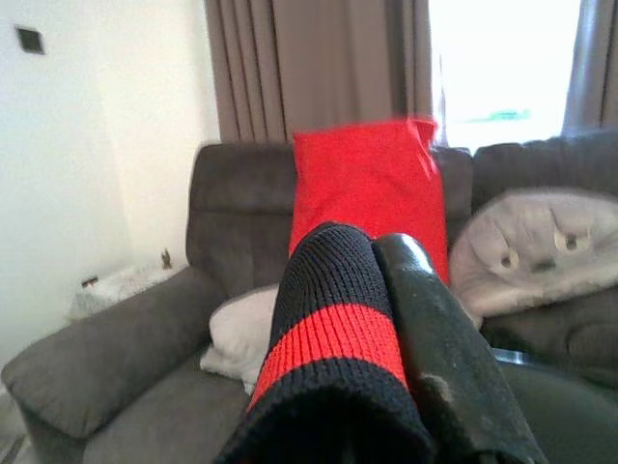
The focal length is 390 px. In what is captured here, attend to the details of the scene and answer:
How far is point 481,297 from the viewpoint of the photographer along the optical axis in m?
0.861

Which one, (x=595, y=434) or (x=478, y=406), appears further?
(x=595, y=434)

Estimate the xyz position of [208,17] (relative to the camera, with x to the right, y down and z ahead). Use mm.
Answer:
(-360, -740, 1374)

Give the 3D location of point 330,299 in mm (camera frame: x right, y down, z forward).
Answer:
(3, 12, 65)

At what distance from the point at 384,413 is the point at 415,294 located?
2.0cm

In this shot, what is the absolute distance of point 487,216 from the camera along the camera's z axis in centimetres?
85.5

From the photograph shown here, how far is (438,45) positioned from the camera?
1.236 meters

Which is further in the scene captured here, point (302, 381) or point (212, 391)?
point (212, 391)

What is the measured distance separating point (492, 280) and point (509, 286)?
0.109ft

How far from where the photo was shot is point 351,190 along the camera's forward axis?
3.182 feet

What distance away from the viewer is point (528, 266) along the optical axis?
79.5cm

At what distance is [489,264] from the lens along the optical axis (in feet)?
2.727

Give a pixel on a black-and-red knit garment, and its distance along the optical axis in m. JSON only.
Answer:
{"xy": [333, 358], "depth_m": 0.067}

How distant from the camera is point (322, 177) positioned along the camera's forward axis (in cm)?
100.8

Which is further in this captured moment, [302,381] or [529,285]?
[529,285]

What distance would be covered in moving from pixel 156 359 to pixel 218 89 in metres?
0.977

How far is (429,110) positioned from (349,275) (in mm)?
1260

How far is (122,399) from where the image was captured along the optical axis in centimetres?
85.7
